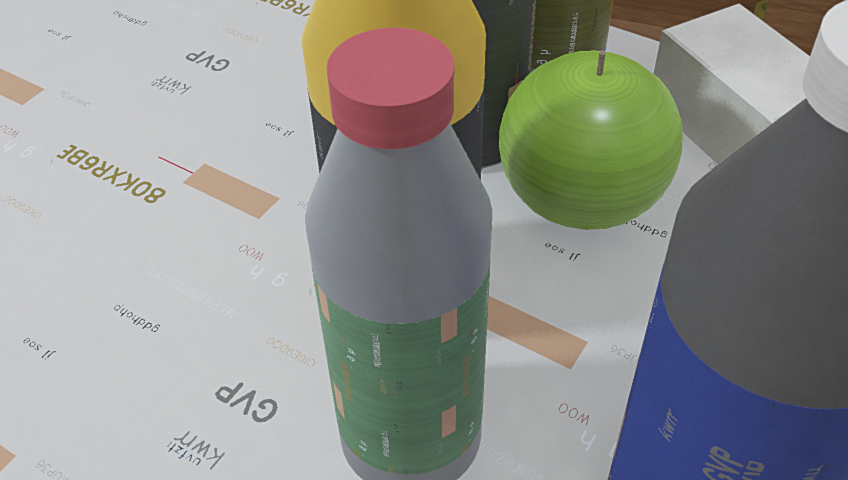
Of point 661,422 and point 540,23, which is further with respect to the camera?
point 540,23

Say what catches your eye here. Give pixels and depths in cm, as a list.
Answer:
- bottle [401,261]: 23.6 cm

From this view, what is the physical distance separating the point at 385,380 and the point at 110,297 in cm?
16.5

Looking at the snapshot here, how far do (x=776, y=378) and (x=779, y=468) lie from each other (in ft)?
0.12

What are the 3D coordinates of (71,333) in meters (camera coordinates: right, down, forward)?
(-0.141, 0.037, 0.373)

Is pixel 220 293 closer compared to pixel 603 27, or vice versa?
pixel 220 293

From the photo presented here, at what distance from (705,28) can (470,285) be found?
0.24 meters

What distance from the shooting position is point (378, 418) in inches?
11.35

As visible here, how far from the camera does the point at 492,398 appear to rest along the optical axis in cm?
34.9

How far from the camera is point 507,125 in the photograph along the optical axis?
0.38 m

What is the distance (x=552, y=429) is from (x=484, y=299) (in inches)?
3.63

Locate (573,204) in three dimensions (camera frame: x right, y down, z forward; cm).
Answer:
(5.9, -1.4, 36.9)

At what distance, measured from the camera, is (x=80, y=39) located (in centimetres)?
50.7

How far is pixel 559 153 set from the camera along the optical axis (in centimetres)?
36.0

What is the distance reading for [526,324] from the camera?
37.2 cm

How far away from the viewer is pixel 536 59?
45.4 cm

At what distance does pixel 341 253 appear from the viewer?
24.0cm

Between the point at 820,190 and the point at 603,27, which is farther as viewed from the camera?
the point at 603,27
